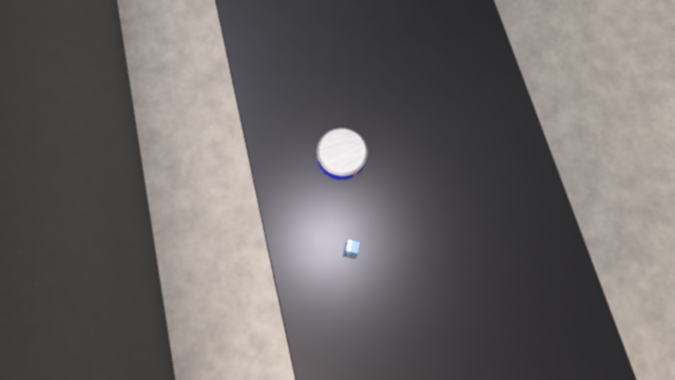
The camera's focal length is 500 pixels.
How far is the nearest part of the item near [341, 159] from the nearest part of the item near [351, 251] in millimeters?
111
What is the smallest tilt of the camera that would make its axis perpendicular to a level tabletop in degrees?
16
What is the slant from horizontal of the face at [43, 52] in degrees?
90
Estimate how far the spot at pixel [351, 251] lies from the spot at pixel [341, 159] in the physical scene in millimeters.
160
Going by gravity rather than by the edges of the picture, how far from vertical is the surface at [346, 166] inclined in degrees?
89
